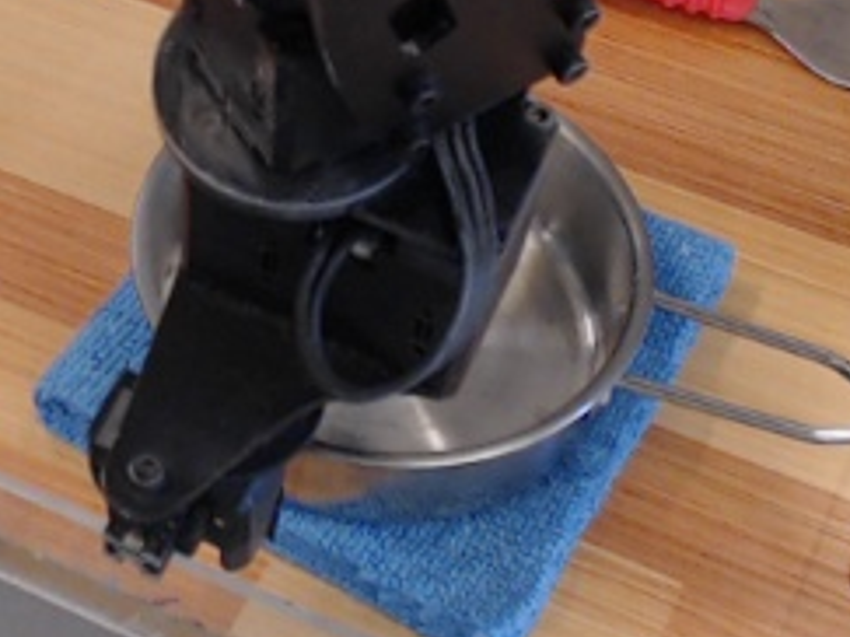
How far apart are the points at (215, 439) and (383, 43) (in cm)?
8.9
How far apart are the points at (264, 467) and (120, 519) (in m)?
0.02
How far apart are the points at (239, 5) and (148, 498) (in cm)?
8.3
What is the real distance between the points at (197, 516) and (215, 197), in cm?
5.9
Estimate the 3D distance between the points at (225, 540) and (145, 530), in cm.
1.7
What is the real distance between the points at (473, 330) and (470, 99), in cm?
4.4
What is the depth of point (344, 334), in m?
0.32
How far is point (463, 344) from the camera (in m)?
0.30
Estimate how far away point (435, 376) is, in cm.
31.5
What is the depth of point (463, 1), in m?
0.25
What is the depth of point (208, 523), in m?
0.33
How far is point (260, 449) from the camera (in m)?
0.33
